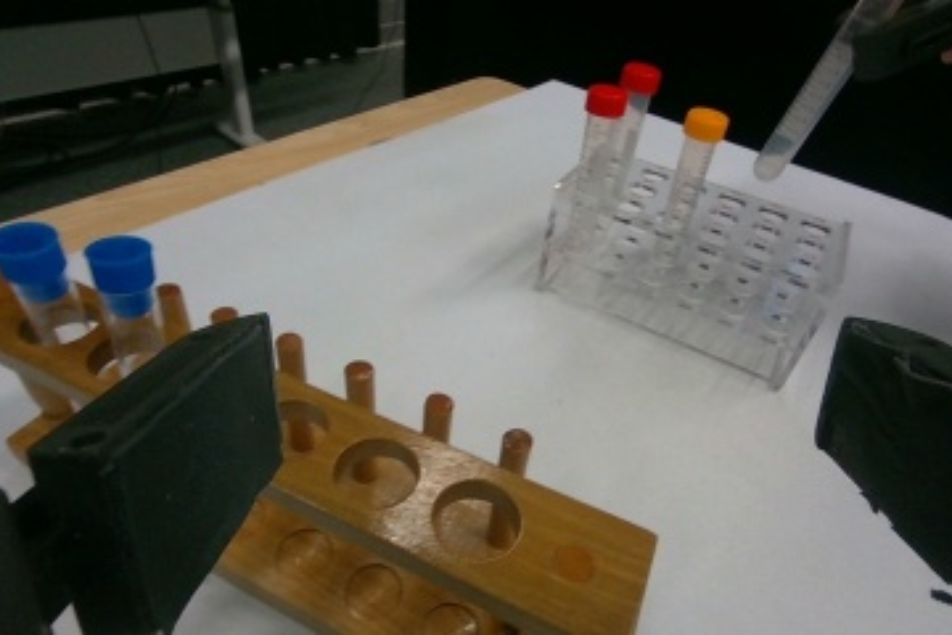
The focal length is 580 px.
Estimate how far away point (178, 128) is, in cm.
184.4
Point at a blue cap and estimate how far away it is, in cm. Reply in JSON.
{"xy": [25, 247], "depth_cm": 16.3}
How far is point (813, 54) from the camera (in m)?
0.883
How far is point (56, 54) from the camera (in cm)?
137.2
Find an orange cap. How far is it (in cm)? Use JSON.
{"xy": [707, 123], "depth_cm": 29.5}
